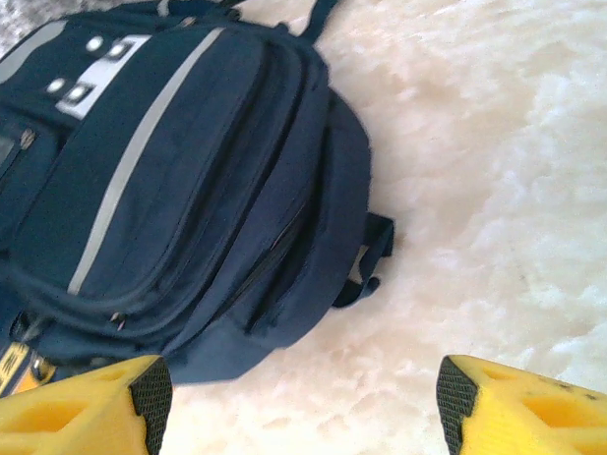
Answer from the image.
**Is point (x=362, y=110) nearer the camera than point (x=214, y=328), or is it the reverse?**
point (x=214, y=328)

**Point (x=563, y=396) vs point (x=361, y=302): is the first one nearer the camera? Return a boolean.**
true

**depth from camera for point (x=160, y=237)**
242 mm

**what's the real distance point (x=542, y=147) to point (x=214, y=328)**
249 mm

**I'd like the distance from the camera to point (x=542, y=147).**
264 mm

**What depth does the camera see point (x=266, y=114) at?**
257 mm

